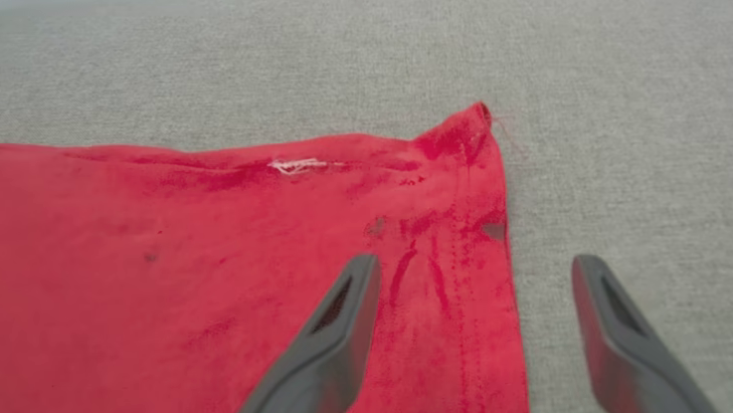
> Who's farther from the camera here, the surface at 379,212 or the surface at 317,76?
The surface at 317,76
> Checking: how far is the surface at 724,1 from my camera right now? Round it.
0.27 metres
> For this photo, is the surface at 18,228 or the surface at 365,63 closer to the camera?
The surface at 18,228
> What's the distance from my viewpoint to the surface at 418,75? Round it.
0.24 metres
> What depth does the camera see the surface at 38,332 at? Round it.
0.17 metres
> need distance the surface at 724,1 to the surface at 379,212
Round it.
0.26 metres
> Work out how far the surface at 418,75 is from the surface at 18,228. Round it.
0.17 metres
